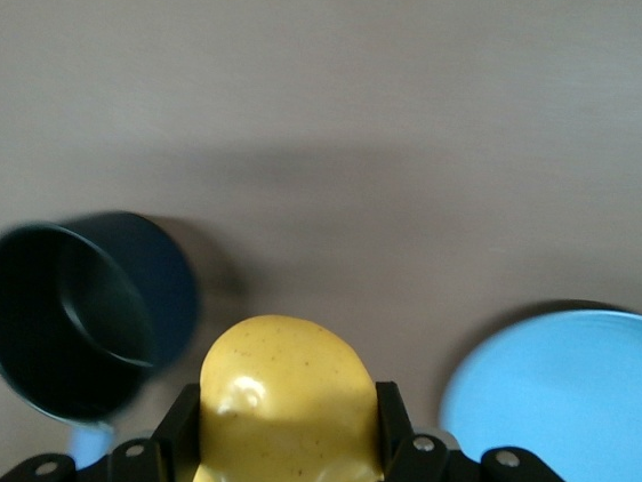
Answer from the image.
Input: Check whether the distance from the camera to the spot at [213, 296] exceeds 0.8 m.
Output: No.
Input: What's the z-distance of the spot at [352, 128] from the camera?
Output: Around 0.339 m.
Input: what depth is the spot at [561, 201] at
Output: Around 0.310 m.
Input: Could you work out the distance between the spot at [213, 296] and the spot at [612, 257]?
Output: Around 0.321 m.
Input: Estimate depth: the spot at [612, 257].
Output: Around 0.308 m.
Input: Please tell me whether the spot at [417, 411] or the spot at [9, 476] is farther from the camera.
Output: The spot at [417, 411].
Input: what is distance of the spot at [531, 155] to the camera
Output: Around 0.309 m.
